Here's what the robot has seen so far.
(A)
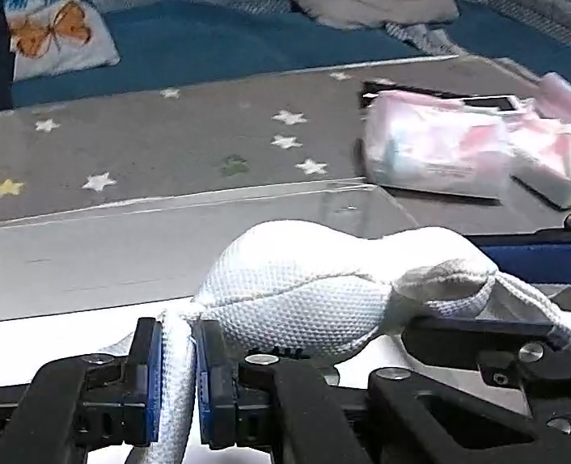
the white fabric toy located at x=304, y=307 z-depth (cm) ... 16.9
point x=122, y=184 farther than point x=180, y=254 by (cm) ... 11.5
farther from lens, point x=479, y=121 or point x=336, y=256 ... point x=479, y=121
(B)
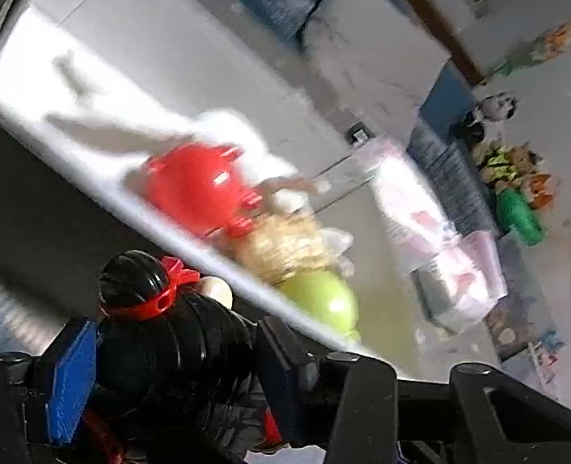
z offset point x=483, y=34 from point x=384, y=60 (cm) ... 84.1
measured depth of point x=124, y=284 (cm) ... 15.4
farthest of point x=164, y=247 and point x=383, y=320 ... point x=383, y=320
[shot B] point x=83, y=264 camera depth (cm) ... 21.5
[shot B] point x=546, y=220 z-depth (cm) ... 238.3
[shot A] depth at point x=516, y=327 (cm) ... 16.6
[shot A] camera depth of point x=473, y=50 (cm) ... 181.0
